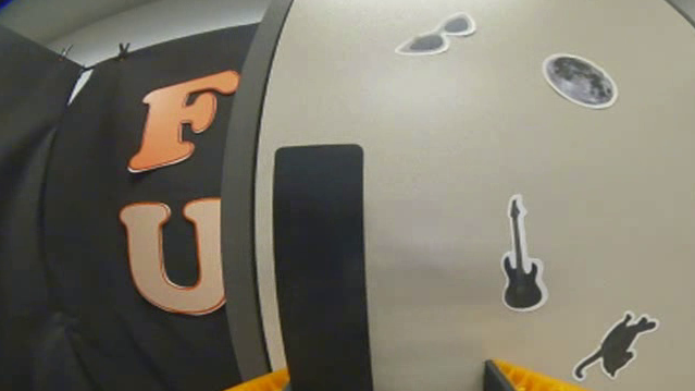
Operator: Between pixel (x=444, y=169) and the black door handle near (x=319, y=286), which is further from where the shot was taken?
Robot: Pixel (x=444, y=169) is deeper.
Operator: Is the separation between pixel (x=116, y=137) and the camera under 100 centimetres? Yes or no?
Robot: yes
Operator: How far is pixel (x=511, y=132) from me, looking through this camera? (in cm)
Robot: Estimated at 16.3 centimetres.
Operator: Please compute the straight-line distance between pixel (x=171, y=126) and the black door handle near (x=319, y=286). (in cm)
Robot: ~79.1 centimetres
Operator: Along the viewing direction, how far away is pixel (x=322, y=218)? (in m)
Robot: Looks like 0.124 metres.
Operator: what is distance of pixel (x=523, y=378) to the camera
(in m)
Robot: Pixel (x=523, y=378) sits about 0.109 metres away.
